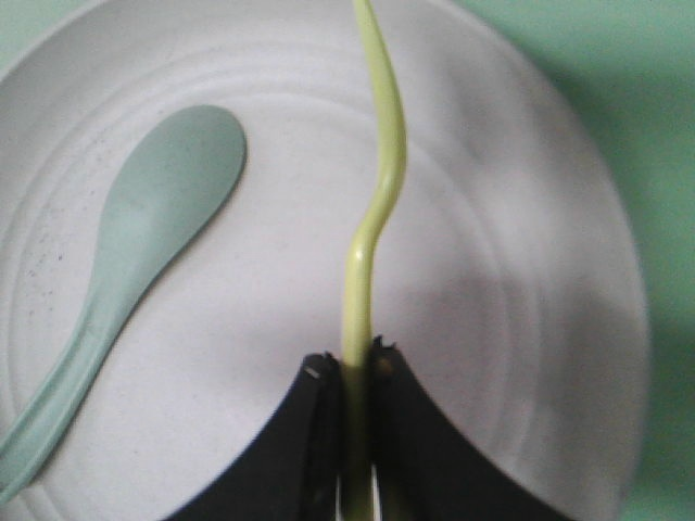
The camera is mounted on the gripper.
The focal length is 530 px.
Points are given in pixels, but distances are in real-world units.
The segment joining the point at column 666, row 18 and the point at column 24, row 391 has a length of 23.8 centimeters.
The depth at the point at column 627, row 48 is 16.3 centimeters.
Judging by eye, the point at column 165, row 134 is 17.2 centimeters from the camera.
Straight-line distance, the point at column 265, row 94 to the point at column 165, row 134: 3.5 centimeters.
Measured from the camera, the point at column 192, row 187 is 17.1 centimeters away.
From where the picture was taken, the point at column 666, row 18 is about 16.2 centimeters away.
